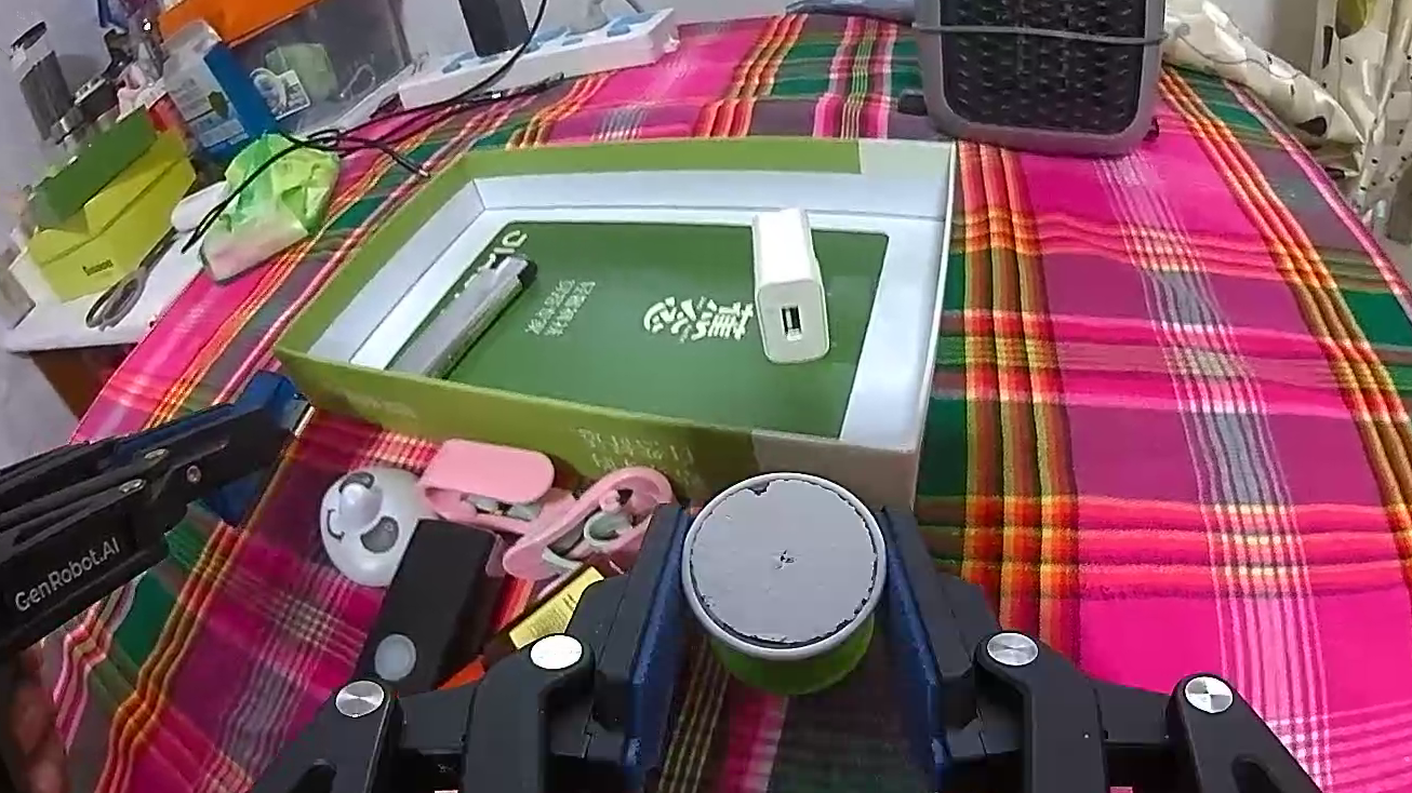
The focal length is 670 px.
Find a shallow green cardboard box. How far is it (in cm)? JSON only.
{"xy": [608, 417], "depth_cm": 16.4}
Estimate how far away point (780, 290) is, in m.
0.196
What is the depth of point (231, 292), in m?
0.331
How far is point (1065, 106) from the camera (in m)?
0.270
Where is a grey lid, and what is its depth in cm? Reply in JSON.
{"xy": [783, 576], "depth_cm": 10.4}
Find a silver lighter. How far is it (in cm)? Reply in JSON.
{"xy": [467, 311], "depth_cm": 24.5}
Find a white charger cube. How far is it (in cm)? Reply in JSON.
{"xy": [788, 282], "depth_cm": 19.5}
